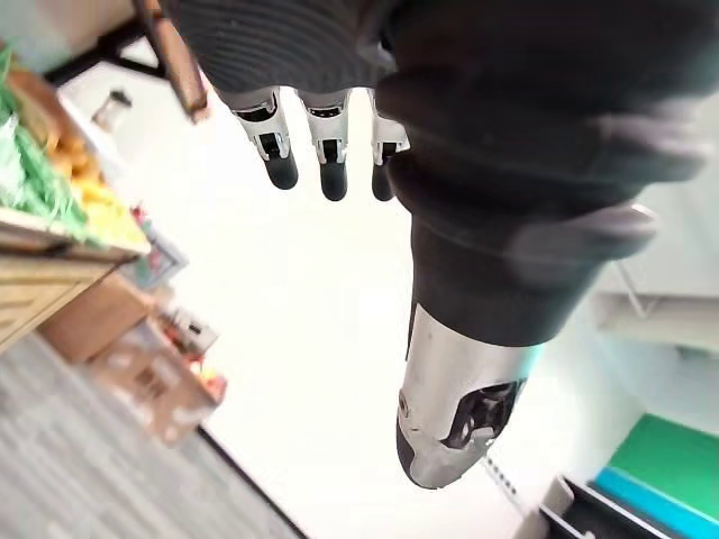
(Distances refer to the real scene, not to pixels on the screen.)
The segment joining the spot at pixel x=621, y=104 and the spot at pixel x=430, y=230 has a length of 0.037 metres.
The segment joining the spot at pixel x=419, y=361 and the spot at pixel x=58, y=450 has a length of 1.418 metres.
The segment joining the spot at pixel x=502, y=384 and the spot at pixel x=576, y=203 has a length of 0.053 metres.
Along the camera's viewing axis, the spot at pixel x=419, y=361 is 0.100 metres out.
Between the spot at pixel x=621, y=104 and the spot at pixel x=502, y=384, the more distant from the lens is the spot at pixel x=502, y=384.
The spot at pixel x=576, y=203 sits 0.062 metres from the camera.
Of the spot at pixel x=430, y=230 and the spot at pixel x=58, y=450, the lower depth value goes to the spot at pixel x=430, y=230.
